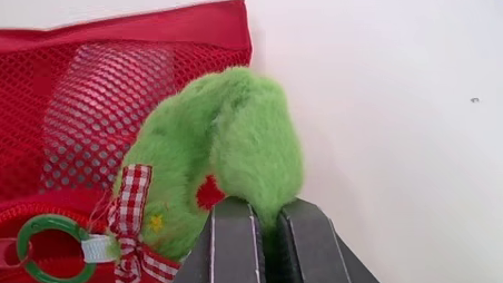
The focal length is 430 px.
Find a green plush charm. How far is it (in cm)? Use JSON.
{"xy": [225, 128], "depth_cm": 9.8}
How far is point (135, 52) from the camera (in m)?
0.207
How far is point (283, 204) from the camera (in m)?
0.085
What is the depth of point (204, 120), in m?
0.107
